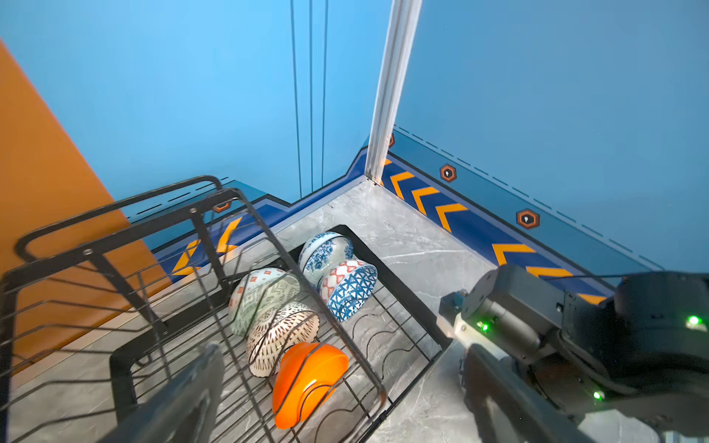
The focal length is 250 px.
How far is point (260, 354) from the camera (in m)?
0.341
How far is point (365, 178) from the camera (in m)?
0.788
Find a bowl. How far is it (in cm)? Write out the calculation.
Location: (323, 362)
Edges: (280, 371), (326, 399)
Size in the image = √((326 - 280)² + (399 - 371)²) = 54 px
Real size ≈ 7.5 cm
Distance = focal length · real size / size in the image = 250 · 7.5 / 54 = 34.7 cm
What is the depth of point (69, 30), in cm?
25.0
